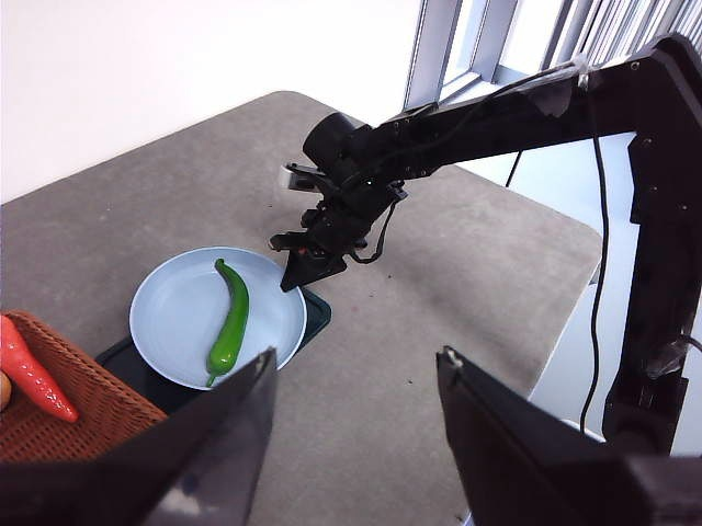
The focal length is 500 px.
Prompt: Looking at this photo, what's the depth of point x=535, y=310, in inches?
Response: approximately 29.2in

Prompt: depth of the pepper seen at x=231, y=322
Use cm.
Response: approximately 63.0cm

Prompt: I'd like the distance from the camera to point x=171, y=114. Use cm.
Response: approximately 95.4cm

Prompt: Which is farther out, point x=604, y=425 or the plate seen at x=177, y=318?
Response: the plate seen at x=177, y=318

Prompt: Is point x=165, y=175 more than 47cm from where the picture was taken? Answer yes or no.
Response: yes

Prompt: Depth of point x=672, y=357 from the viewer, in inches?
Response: approximately 17.9in

